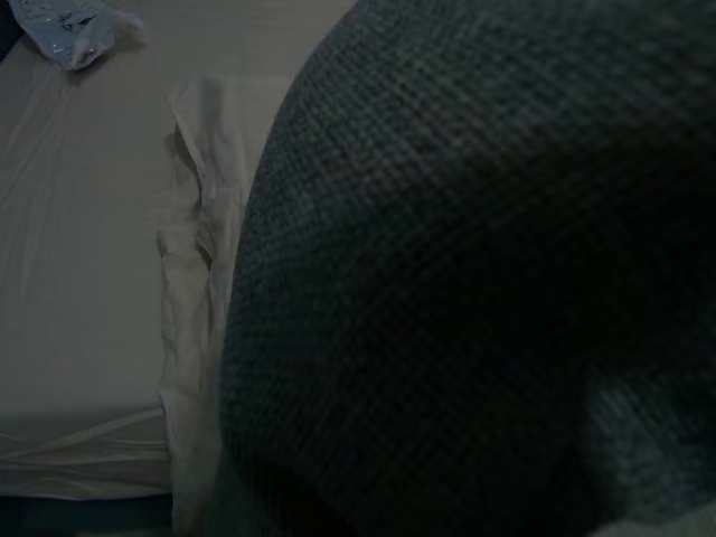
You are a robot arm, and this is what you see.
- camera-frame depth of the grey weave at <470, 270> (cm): 6.1
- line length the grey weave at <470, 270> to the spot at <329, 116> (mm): 34
